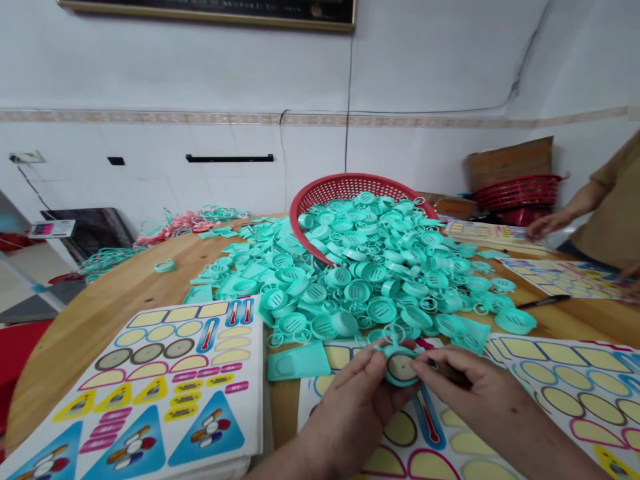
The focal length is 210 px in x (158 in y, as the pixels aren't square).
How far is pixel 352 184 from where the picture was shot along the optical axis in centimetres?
63.1

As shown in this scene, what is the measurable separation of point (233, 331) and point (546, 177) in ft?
7.041

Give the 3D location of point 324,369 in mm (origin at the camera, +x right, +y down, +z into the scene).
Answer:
(6, 236, 277)

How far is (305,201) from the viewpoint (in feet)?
1.858

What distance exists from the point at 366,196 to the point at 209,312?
0.509 metres

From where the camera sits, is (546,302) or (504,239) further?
(504,239)

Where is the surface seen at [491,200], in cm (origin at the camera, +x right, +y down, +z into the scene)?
(129.6, -40.2, 157.9)

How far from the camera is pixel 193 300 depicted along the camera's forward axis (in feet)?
1.411

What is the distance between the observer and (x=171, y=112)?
1.275 meters

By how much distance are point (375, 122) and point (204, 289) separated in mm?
1663

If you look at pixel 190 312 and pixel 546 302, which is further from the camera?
pixel 546 302

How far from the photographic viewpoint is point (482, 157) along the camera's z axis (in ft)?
4.651

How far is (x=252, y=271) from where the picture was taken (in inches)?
20.27

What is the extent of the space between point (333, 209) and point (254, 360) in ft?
1.452

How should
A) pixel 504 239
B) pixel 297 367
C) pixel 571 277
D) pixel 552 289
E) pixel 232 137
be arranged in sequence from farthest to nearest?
1. pixel 232 137
2. pixel 504 239
3. pixel 571 277
4. pixel 552 289
5. pixel 297 367

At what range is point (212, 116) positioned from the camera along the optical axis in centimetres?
130.9

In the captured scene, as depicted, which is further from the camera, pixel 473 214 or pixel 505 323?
pixel 473 214

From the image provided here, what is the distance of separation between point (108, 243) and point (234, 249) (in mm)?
1619

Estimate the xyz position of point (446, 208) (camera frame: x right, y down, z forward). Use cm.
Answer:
(87.9, -29.1, 144.8)

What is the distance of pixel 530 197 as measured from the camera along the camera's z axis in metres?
1.430

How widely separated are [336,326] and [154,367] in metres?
0.250

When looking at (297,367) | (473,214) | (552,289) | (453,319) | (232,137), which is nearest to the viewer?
(297,367)

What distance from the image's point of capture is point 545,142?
52.13 inches
